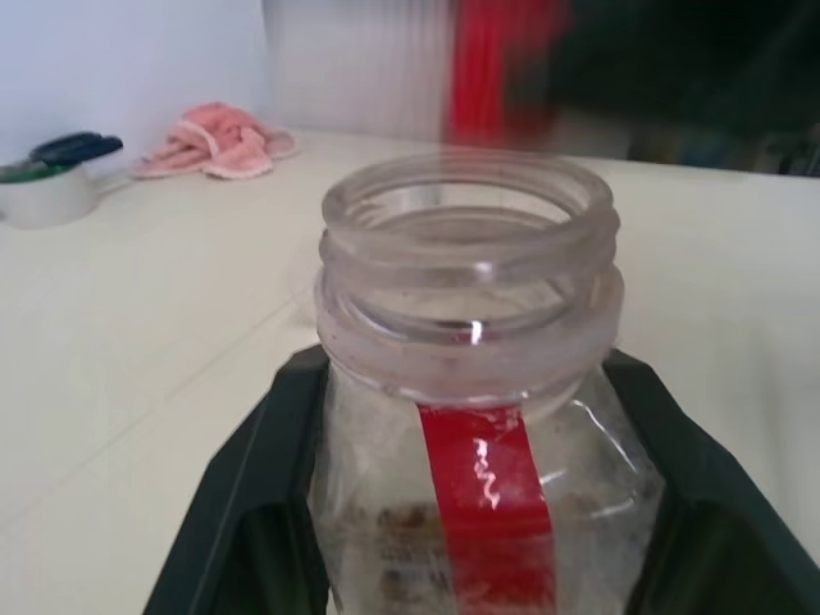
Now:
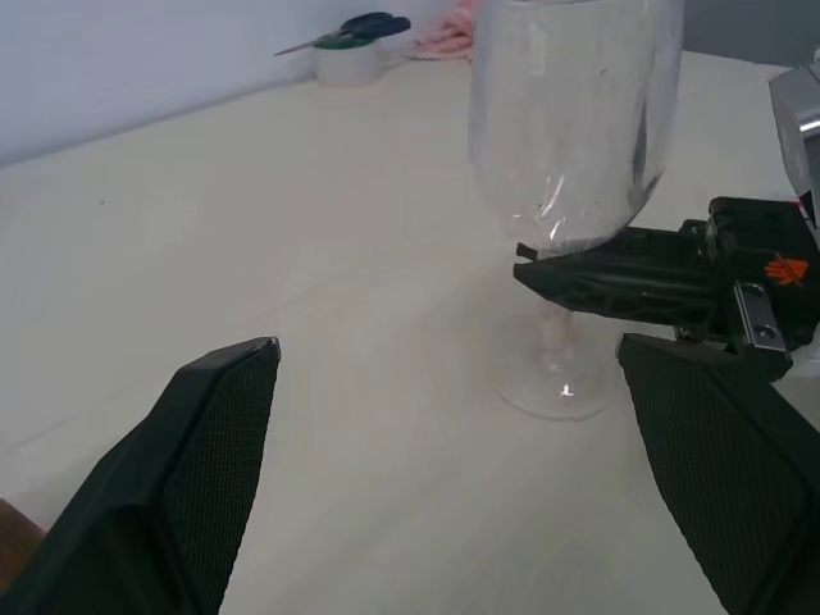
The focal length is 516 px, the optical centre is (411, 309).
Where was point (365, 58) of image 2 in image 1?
[70, 187]
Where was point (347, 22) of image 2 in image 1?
[37, 148]
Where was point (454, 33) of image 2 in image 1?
[182, 147]
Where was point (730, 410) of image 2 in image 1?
on the gripper
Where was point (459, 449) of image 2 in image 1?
out of view
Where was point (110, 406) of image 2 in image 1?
out of view
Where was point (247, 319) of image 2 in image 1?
out of view
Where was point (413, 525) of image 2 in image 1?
out of view
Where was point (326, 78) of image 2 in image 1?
[20, 216]
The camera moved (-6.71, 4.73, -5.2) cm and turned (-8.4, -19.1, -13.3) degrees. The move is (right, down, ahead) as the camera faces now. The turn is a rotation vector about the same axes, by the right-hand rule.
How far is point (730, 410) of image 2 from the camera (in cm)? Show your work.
Match in image 1: it moves with the camera, so can't triangulate
Depth ≈ 6.9 cm
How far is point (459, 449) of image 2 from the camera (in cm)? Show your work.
Match in image 1: out of view, so can't triangulate
Depth ≈ 23.2 cm
